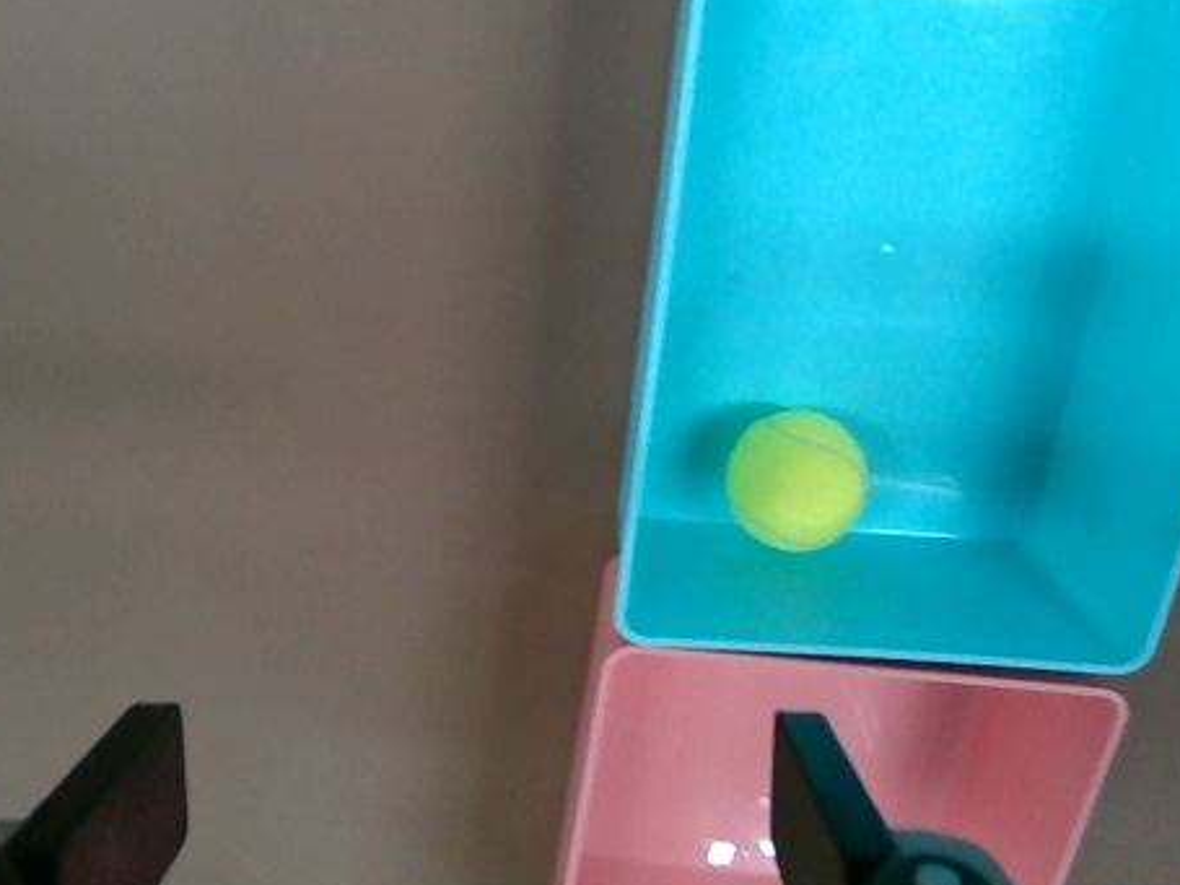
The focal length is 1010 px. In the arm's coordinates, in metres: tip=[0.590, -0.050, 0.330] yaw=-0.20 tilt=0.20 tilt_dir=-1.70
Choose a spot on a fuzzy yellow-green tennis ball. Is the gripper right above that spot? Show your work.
Fuzzy yellow-green tennis ball: pixel (797, 478)
Going straight down, the gripper lands at: (512, 279)
Offset right in the image ≈ 0.128 m
Offset up in the image ≈ -0.081 m
Image right, in the arm's axes = (cos(yaw), sin(yaw)) = (cos(-0.20), sin(-0.20)) = (0.980, -0.199)
Image up, in the arm's axes = (-sin(yaw), cos(yaw)) = (0.199, 0.980)
Move = offset right · image right + offset up · image up = 0.128 · (0.980, -0.199) + (-0.081) · (0.199, 0.980) = (0.109, -0.105) m
Goal = tip + move = (0.590, -0.050) + (0.109, -0.105) = (0.699, -0.155) m
Distance to move = √(0.109² + (-0.105)²) = 0.151 m
Lined up (within 0.02 m)? 0.151 ≥ 0.02, so no
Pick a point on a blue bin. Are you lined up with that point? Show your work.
Blue bin: pixel (1004, 97)
Going straight down, the gripper lands at: (512, 279)
Offset right in the image ≈ 0.228 m
Offset up in the image ≈ 0.083 m
Image right, in the arm's axes = (cos(yaw), sin(yaw)) = (cos(-0.20), sin(-0.20)) = (0.980, -0.199)
Image up, in the arm's axes = (-sin(yaw), cos(yaw)) = (0.199, 0.980)
Move = offset right · image right + offset up · image up = 0.228 · (0.980, -0.199) + 0.083 · (0.199, 0.980) = (0.240, 0.036) m
Goal = tip + move = (0.590, -0.050) + (0.240, 0.036) = (0.830, -0.014) m
Distance to move = √(0.240² + 0.036²) = 0.243 m
Lined up (within 0.02 m)? 0.243 ≥ 0.02, so no
